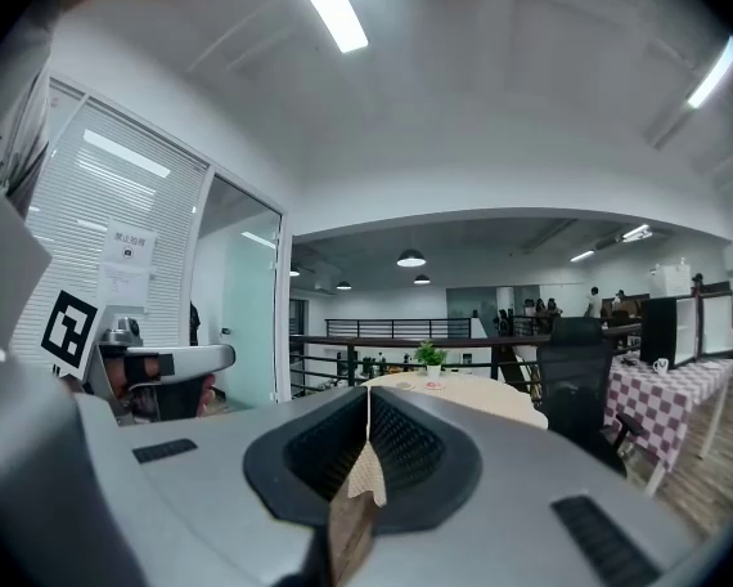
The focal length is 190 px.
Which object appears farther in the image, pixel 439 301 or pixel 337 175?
pixel 439 301

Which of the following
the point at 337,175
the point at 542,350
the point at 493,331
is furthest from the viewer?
the point at 493,331

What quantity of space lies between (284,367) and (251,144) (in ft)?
7.91

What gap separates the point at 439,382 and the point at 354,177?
88.50 inches

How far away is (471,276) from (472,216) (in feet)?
16.87

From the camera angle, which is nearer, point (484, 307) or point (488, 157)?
point (488, 157)

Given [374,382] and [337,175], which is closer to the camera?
[374,382]

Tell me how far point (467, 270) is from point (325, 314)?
577.4cm

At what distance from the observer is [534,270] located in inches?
208.94

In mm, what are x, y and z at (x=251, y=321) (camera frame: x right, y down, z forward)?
(-1294, 310, 1985)

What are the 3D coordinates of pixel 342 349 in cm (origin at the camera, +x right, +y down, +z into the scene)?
(-92.1, 216.9, 730.7)

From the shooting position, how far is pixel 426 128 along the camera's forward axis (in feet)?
5.99

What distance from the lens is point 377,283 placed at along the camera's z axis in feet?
24.12

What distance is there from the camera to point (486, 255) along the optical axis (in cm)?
597.2

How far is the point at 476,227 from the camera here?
15.269 feet

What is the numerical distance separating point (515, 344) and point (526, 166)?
1.77 m

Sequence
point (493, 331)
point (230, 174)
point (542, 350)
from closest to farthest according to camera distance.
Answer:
point (542, 350)
point (230, 174)
point (493, 331)

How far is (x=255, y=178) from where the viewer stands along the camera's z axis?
5.453 ft

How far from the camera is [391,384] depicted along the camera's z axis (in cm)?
121.9

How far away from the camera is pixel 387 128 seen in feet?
6.52

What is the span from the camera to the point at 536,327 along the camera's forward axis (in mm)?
4819

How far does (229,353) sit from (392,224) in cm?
198.5

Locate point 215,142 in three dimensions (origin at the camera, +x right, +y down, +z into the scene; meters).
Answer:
(-1.357, -1.360, 1.211)
